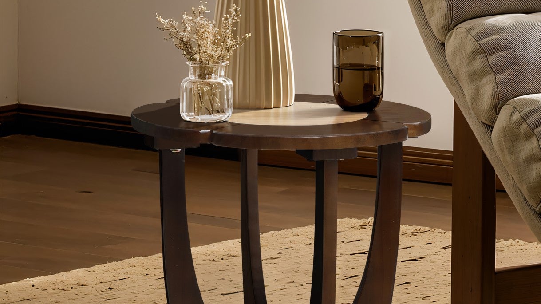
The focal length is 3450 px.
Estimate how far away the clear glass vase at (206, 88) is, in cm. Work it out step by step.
Edges: (205, 63), (205, 122)
Actual size: about 8.6 cm
Apparent size = 122 - 63 = 59 px
Distance = focal length * actual size / apparent size = 3450 * 8.6 / 59 = 502.9 cm
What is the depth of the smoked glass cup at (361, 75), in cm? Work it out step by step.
Edges: (358, 29), (358, 111)
Actual size: about 12.2 cm
Apparent size = 111 - 29 = 82 px
Distance = focal length * actual size / apparent size = 3450 * 12.2 / 82 = 513.3 cm
